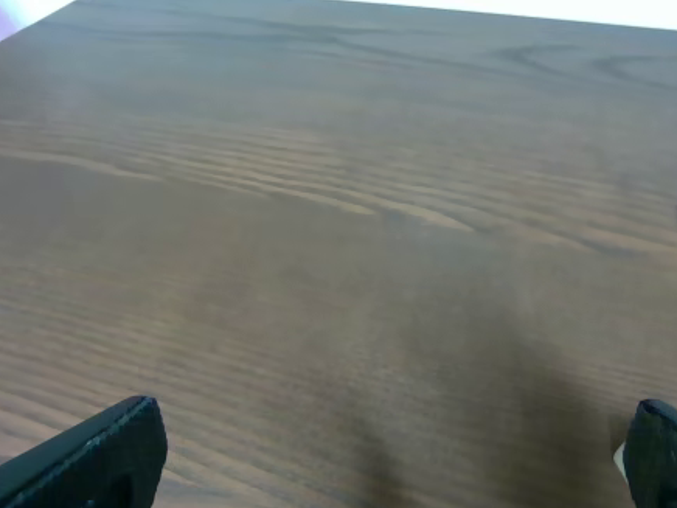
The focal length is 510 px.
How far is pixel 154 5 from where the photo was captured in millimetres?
604

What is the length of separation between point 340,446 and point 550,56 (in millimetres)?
417

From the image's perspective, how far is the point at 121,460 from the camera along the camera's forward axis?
0.284 ft

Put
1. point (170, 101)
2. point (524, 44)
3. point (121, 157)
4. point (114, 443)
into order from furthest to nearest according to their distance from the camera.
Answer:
point (524, 44)
point (170, 101)
point (121, 157)
point (114, 443)

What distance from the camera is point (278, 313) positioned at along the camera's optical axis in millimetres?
282

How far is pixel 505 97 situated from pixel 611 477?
0.316 m

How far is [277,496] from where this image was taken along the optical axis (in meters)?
0.216

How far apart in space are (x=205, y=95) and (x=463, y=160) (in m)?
0.236

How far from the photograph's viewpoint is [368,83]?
45.0 centimetres

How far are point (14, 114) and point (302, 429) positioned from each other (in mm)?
387

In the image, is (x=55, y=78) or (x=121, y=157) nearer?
(x=121, y=157)

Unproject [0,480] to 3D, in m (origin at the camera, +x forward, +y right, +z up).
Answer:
(0.067, -0.042, -0.028)

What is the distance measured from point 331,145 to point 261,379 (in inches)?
7.83

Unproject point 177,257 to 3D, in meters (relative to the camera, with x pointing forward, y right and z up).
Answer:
(0.318, -0.097, -0.002)

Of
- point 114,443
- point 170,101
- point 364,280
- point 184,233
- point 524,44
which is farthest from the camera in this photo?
point 524,44

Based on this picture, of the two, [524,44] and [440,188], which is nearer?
[440,188]

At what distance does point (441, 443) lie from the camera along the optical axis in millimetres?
224

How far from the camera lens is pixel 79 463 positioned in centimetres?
7.6

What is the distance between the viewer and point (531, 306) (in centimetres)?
26.9

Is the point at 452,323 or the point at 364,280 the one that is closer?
the point at 452,323

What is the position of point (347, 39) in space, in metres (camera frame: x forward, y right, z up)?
(0.512, 0.009, 0.219)

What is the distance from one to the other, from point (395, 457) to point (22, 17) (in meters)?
0.855

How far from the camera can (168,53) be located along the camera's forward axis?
0.514m
